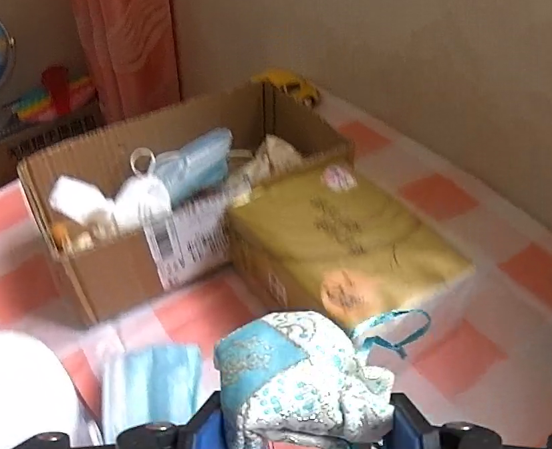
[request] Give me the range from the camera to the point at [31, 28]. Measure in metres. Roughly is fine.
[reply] 1.05 metres
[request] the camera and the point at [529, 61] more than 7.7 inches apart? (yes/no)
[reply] Yes
